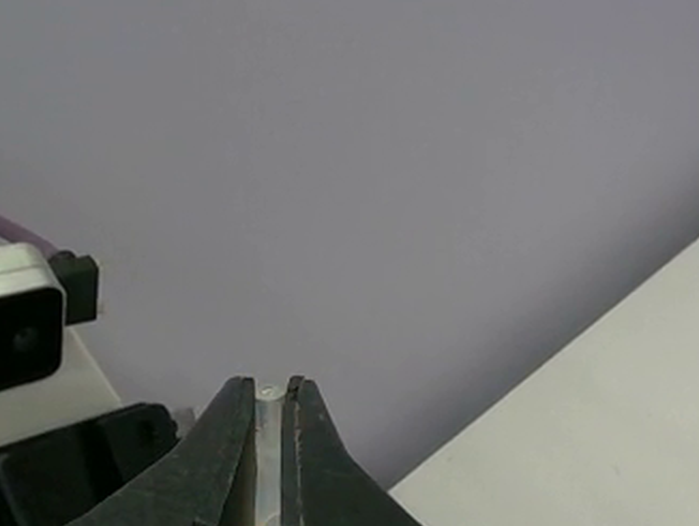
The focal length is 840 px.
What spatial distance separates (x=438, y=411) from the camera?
84.2 centimetres

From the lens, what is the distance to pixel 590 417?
27.84 inches

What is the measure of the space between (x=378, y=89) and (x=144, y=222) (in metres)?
0.238

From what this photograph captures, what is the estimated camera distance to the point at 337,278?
30.88 inches

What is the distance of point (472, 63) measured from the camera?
781 millimetres

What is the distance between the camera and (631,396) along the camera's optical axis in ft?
2.298

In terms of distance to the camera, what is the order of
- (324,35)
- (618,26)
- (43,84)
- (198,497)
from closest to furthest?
(198,497), (43,84), (324,35), (618,26)

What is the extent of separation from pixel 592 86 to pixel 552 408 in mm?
309

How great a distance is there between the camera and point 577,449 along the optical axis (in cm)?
68.6

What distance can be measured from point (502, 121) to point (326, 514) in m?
0.747

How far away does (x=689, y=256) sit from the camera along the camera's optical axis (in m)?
0.810

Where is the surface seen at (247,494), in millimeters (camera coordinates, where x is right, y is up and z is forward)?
(-12, -28, 99)

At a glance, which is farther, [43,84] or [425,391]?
[425,391]

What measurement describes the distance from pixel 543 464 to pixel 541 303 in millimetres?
202

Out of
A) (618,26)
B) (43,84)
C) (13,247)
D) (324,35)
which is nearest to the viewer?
(13,247)

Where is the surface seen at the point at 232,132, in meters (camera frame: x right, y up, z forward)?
(-0.101, 0.112, 0.727)

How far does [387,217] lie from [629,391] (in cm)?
26.0

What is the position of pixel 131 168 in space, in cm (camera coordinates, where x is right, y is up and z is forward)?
(-18.4, 8.0, 70.6)

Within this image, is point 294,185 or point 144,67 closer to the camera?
point 144,67

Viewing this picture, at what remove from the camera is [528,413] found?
0.762m

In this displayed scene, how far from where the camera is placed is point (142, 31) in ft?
2.253

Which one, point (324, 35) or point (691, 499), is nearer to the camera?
point (691, 499)

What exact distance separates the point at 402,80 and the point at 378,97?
2.7 centimetres
